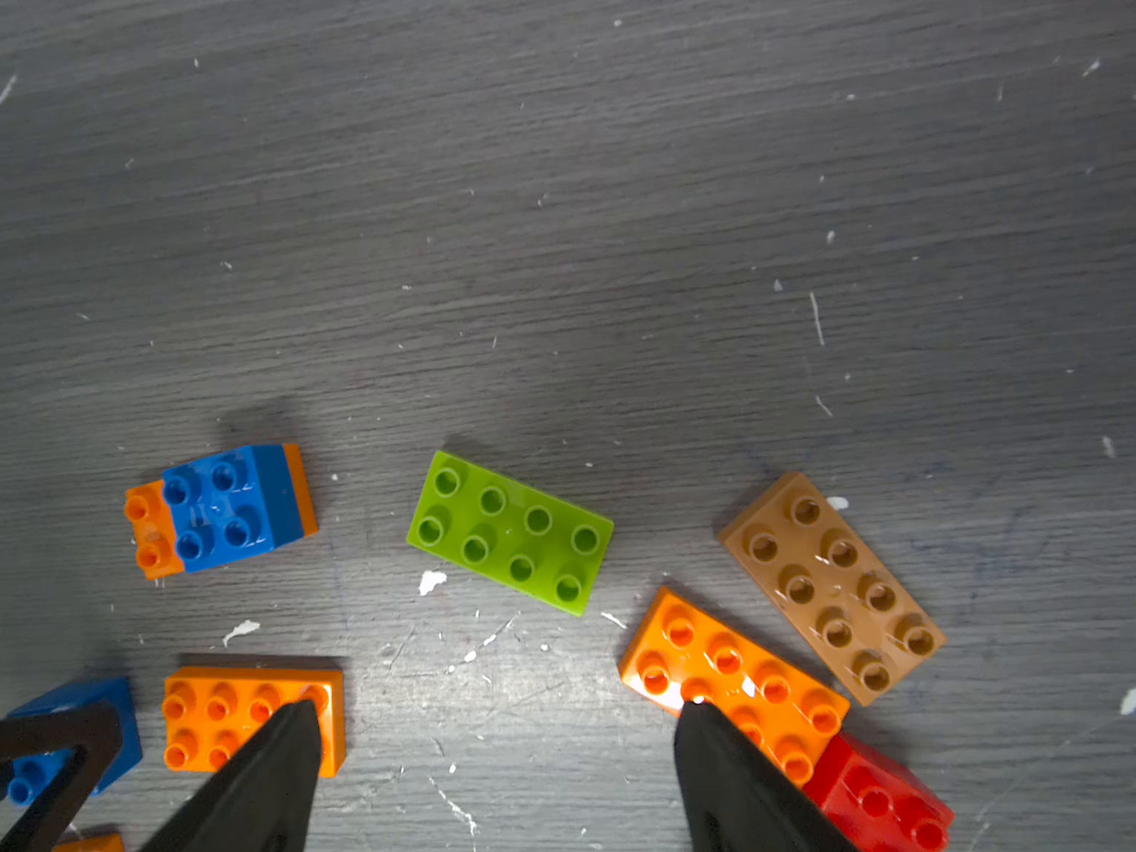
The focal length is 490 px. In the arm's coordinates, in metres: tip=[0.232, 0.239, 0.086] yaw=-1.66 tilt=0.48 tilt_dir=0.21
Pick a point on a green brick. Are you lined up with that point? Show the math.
Green brick: pixel (509, 530)
Going straight down, the gripper lands at: (546, 609)
Gap right in the image ~ -0.012 m
Gap up in the image ~ 0.024 m
Image right, in the arm's axes = (cos(yaw), sin(yaw)) = (cos(-1.66), sin(-1.66)) = (-0.089, -0.996)
Image up, in the arm's axes = (-sin(yaw), cos(yaw)) = (0.996, -0.089)
Move = gap right * image right + gap up * image up = -0.012 * (-0.089, -0.996) + 0.024 * (0.996, -0.089) = (0.025, 0.010) m
Target = tip + move = (0.232, 0.239) + (0.025, 0.010) = (0.257, 0.249) m
Distance to move = sqrt(0.025**2 + 0.010**2) = 0.027 m
Lined up (within 0.02 m)? 0.027 >= 0.02, so no
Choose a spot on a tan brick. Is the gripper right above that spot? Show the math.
Tan brick: pixel (834, 588)
Going straight down, the gripper lands at: (546, 609)
Gap right in the image ~ 0.087 m
Gap up in the image ~ 0.010 m
Image right, in the arm's axes = (cos(yaw), sin(yaw)) = (cos(-1.66), sin(-1.66)) = (-0.089, -0.996)
Image up, in the arm's axes = (-sin(yaw), cos(yaw)) = (0.996, -0.089)
Move = gap right * image right + gap up * image up = 0.087 * (-0.089, -0.996) + 0.010 * (0.996, -0.089) = (0.002, -0.088) m
Target = tip + move = (0.232, 0.239) + (0.002, -0.088) = (0.234, 0.151) m
Distance to move = sqrt(0.002**2 + (-0.088)**2) = 0.088 m
Lined up (within 0.02 m)? 0.088 >= 0.02, so no
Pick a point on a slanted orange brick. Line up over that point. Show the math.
Slanted orange brick: pixel (733, 679)
Going straight down, the gripper lands at: (546, 609)
Gap right in the image ~ 0.058 m
Gap up in the image ~ -0.018 m
Image right, in the arm's axes = (cos(yaw), sin(yaw)) = (cos(-1.66), sin(-1.66)) = (-0.089, -0.996)
Image up, in the arm's axes = (-sin(yaw), cos(yaw)) = (0.996, -0.089)
Move = gap right * image right + gap up * image up = 0.058 * (-0.089, -0.996) + (-0.018) * (0.996, -0.089) = (-0.023, -0.056) m
Target = tip + move = (0.232, 0.239) + (-0.023, -0.056) = (0.209, 0.183) m
Distance to move = sqrt((-0.023)**2 + (-0.056)**2) = 0.061 m
Lined up to begin with (within 0.02 m)? 0.061 >= 0.02, so no
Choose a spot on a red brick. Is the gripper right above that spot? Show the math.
Red brick: pixel (881, 801)
Going straight down, the gripper lands at: (546, 609)
Gap right in the image ~ 0.096 m
Gap up in the image ~ -0.044 m
Image right, in the arm's axes = (cos(yaw), sin(yaw)) = (cos(-1.66), sin(-1.66)) = (-0.089, -0.996)
Image up, in the arm's axes = (-sin(yaw), cos(yaw)) = (0.996, -0.089)
Move = gap right * image right + gap up * image up = 0.096 * (-0.089, -0.996) + (-0.044) * (0.996, -0.089) = (-0.052, -0.092) m
Target = tip + move = (0.232, 0.239) + (-0.052, -0.092) = (0.180, 0.147) m
Distance to move = sqrt((-0.052)**2 + (-0.092)**2) = 0.106 m
Lined up (within 0.02 m)? 0.106 >= 0.02, so no
